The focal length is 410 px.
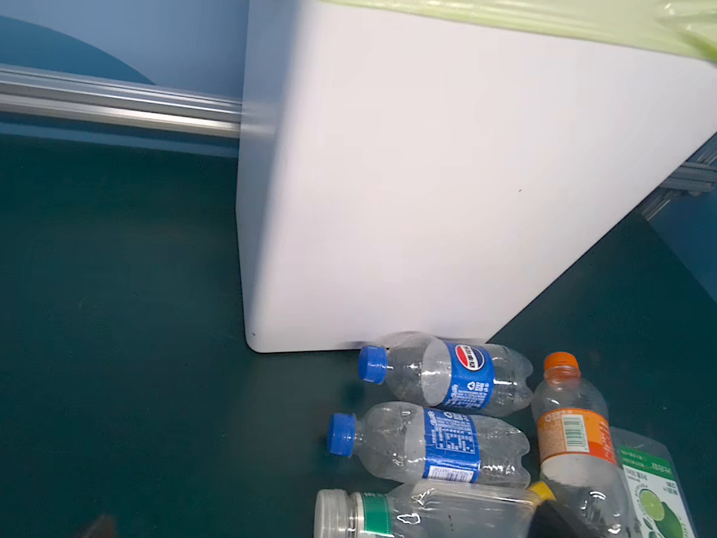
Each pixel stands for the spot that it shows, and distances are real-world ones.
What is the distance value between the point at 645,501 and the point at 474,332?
0.18m

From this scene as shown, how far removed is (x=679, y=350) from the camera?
1.879 ft

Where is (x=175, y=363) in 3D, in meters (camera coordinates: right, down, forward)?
(-0.158, 0.077, 0.330)

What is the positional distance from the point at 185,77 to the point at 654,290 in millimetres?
685

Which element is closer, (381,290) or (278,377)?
(381,290)

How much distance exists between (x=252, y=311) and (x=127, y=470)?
14.1cm

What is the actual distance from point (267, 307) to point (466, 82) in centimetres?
19.7

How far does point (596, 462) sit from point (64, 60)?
601 mm

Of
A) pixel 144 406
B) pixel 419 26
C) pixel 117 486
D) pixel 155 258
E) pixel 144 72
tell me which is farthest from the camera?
pixel 144 72

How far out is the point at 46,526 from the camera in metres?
0.24

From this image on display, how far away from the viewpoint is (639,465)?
0.38 metres

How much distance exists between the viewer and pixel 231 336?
0.36 metres

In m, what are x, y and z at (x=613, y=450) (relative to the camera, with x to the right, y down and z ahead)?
(0.219, 0.149, 0.372)

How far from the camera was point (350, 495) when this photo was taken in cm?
31.5

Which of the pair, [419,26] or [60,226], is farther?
[60,226]

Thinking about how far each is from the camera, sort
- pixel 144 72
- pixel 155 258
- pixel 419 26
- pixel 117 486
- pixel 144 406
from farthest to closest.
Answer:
1. pixel 144 72
2. pixel 155 258
3. pixel 144 406
4. pixel 117 486
5. pixel 419 26

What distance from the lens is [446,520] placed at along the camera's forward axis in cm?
27.6

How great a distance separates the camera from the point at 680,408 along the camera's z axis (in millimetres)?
505

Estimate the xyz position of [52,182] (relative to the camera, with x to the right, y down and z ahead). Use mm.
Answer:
(-322, -84, 399)

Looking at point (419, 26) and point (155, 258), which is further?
point (155, 258)

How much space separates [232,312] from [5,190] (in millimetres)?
258

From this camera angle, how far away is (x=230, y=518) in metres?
0.28

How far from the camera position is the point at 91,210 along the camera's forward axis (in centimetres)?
39.3
